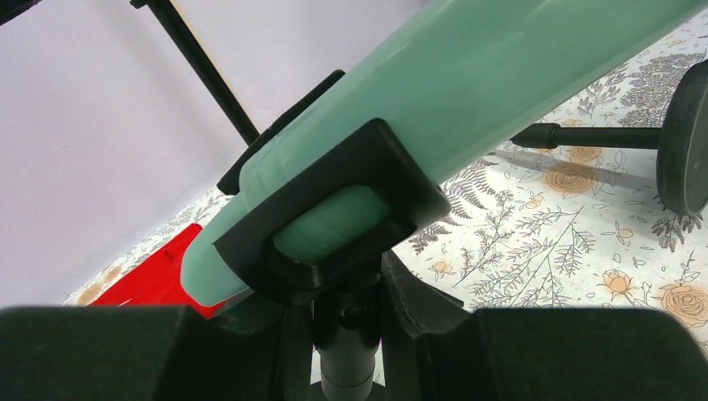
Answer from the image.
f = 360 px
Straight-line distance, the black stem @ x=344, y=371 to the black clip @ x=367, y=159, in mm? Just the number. 78
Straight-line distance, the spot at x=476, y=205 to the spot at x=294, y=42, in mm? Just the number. 460
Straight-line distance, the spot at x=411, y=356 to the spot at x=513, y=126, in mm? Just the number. 47
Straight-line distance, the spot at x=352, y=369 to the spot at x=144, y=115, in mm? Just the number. 569
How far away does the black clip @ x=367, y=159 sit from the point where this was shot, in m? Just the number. 0.067
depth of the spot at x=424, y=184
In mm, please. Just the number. 69
